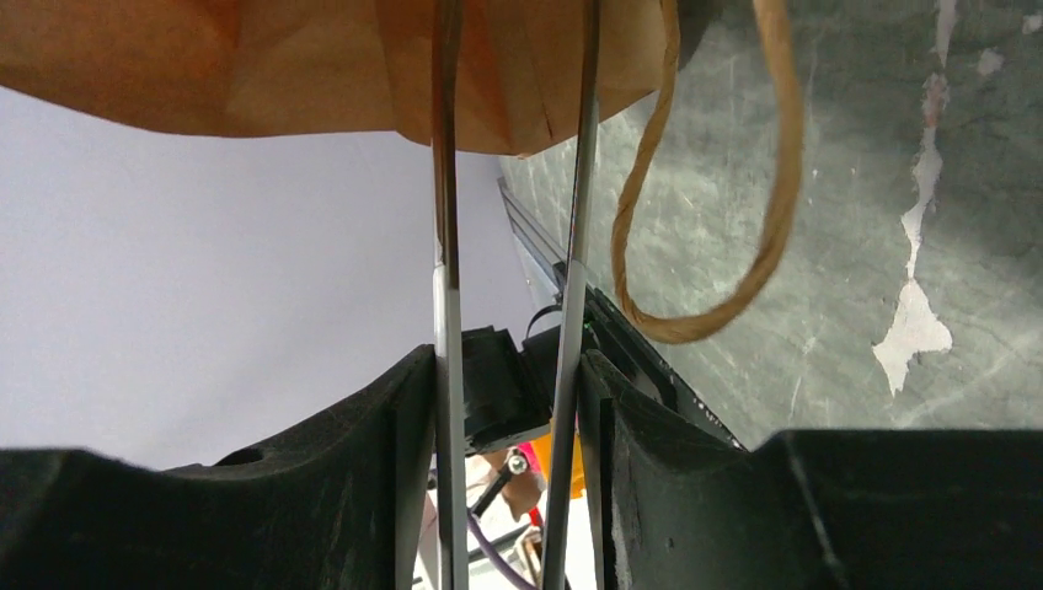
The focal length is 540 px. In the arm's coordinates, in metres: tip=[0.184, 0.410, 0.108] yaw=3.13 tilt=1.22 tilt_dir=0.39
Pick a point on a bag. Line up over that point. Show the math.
Bag: pixel (247, 68)
Going straight down, the gripper lands at: (809, 243)
Gap right in the image ≈ -0.124 m
Gap up in the image ≈ 0.004 m
Image right, in the arm's axes = (cos(yaw), sin(yaw)) = (cos(3.13), sin(3.13)) = (-1.000, 0.012)
Image up, in the arm's axes = (-sin(yaw), cos(yaw)) = (-0.012, -1.000)
Move = gap right · image right + gap up · image up = -0.124 · (-1.000, 0.012) + 0.004 · (-0.012, -1.000) = (0.124, -0.005) m
New position = tip + move = (0.184, 0.410) + (0.124, -0.005) = (0.308, 0.405) m
Length of the move = √(0.124² + (-0.005)²) = 0.124 m
Lined up before the move (within 0.02 m)? 0.124 ≥ 0.02, so no
